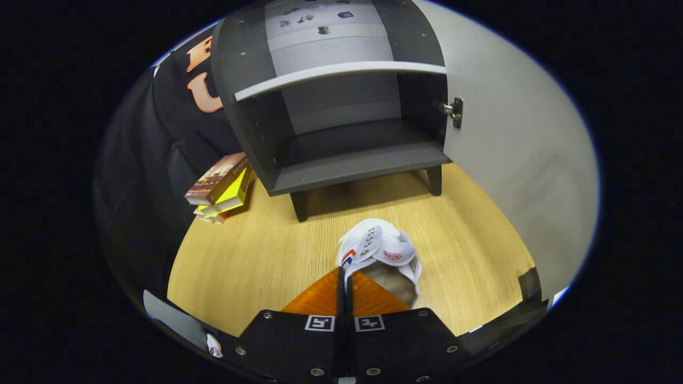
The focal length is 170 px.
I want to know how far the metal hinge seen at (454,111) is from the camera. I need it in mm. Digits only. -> 196
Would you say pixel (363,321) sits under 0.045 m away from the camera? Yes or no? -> No
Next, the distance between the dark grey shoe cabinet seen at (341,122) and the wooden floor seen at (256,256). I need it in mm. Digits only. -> 485
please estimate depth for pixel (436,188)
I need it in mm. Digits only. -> 374
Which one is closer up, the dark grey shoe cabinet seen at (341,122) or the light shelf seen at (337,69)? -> light shelf
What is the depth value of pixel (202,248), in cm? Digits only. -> 37.3
